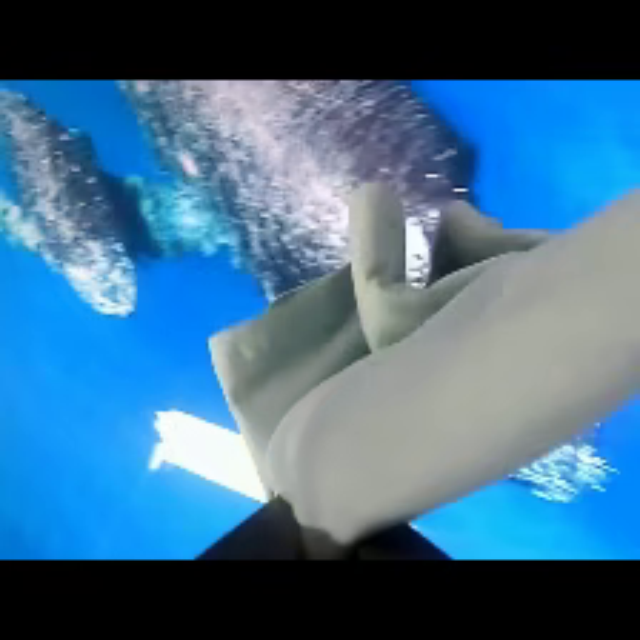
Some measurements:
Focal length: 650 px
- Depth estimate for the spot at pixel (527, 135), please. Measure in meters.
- The depth is 0.390 meters.
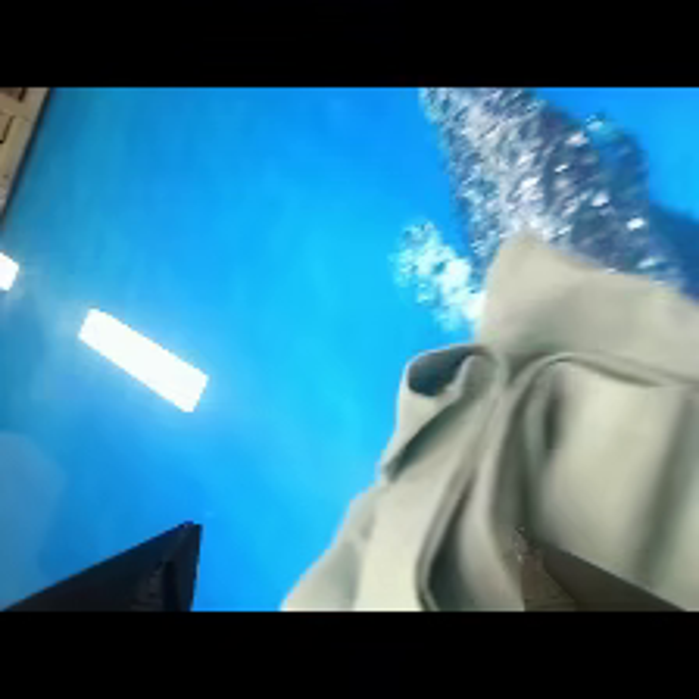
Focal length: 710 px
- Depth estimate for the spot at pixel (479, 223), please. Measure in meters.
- The depth is 0.322 meters.
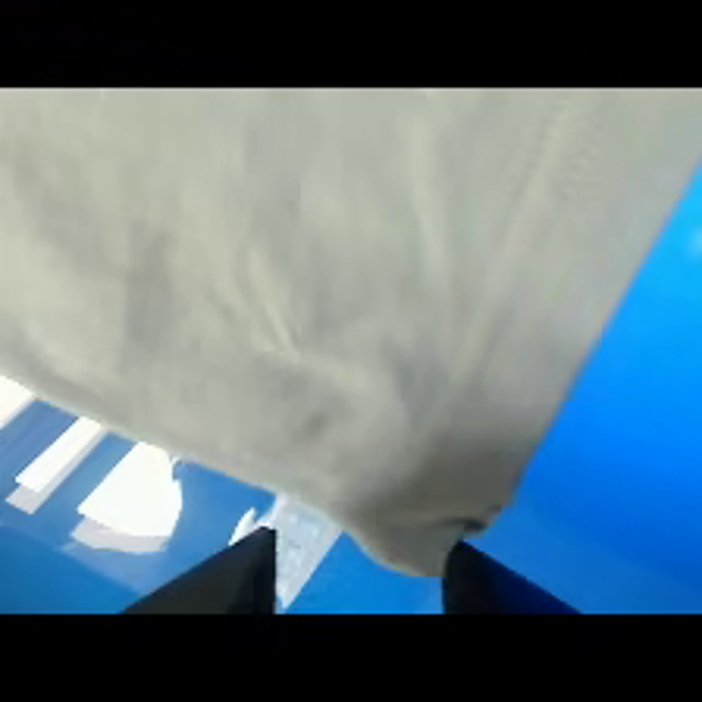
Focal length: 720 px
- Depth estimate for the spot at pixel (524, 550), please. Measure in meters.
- The depth is 0.172 meters.
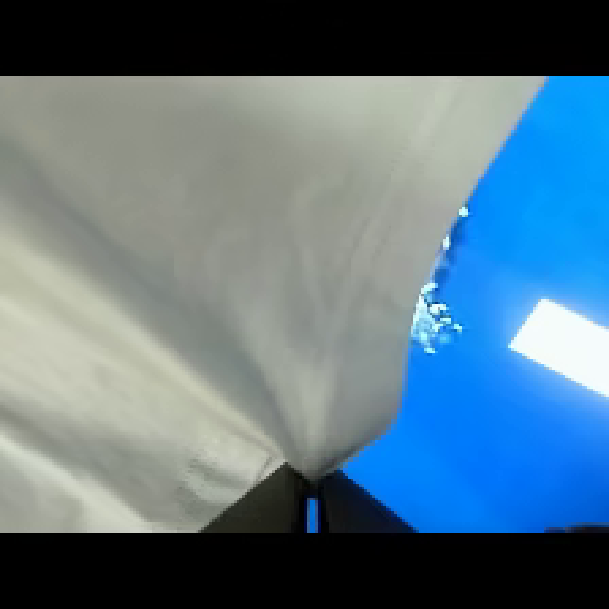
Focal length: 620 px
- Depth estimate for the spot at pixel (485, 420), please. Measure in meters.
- The depth is 0.228 meters.
